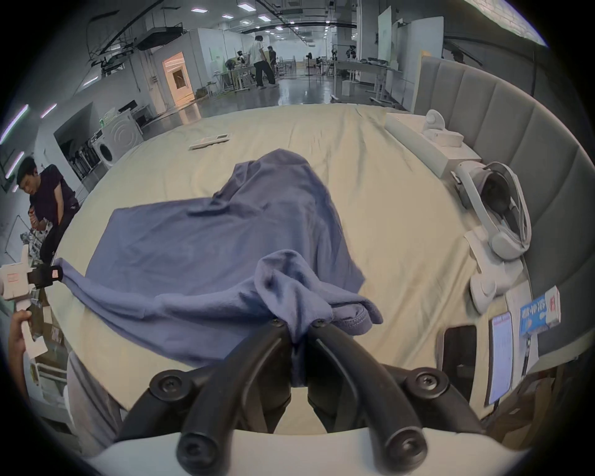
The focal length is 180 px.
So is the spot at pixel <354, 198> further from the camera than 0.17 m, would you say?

Yes.

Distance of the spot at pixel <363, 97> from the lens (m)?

2.611

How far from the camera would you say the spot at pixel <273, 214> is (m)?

0.282

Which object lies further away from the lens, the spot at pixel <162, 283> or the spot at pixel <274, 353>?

spot at pixel <162, 283>

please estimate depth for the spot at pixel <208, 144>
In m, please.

0.502

